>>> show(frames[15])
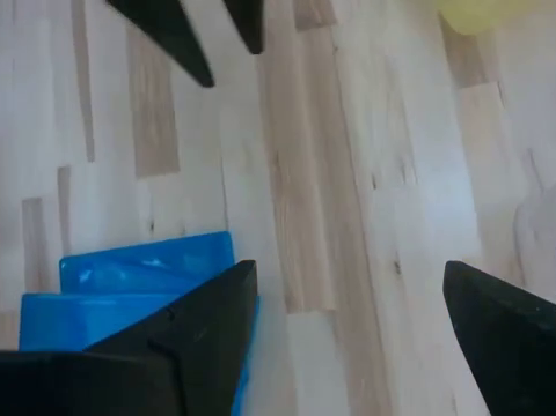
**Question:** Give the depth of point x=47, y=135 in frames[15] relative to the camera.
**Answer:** Roughly 41.4 centimeters.

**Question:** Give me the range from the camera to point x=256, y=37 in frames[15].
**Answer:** Roughly 25.0 centimeters.

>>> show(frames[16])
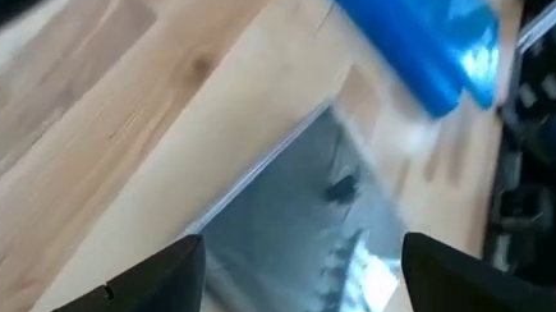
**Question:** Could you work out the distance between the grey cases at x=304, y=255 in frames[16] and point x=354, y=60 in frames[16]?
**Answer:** Roughly 18.1 centimeters.

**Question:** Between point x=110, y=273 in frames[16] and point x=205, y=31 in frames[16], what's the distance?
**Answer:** Roughly 15.7 centimeters.

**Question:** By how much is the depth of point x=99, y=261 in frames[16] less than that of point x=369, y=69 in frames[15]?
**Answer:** 14.9 centimeters.

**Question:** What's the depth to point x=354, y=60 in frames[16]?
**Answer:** Roughly 36.3 centimeters.

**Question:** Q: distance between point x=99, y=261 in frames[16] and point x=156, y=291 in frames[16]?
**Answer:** Roughly 13.9 centimeters.

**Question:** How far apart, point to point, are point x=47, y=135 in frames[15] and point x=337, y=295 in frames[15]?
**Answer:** Roughly 34.1 centimeters.

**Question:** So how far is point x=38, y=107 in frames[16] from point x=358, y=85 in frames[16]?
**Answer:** Roughly 24.9 centimeters.

